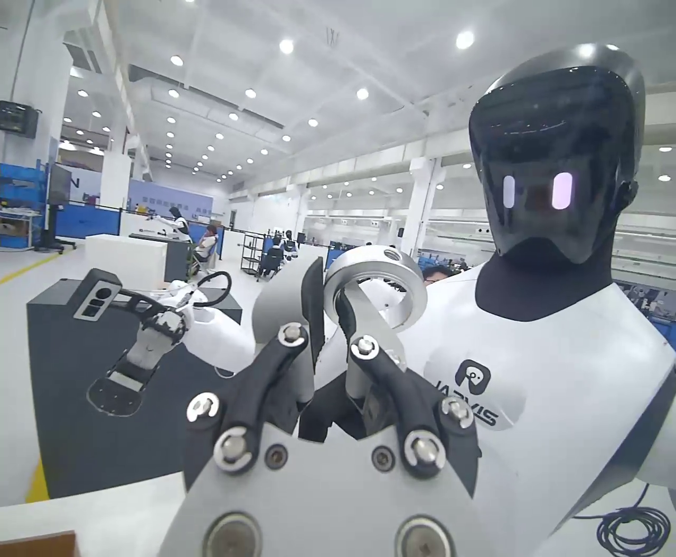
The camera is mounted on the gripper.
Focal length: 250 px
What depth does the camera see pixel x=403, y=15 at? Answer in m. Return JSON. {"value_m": 3.11}
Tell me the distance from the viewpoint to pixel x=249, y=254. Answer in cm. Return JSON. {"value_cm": 658}
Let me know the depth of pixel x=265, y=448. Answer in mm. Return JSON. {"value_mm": 62}
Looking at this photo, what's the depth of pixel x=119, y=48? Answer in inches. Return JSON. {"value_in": 168}
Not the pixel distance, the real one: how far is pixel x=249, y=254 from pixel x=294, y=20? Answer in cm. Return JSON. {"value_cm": 469}
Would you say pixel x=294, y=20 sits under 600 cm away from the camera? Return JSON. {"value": true}
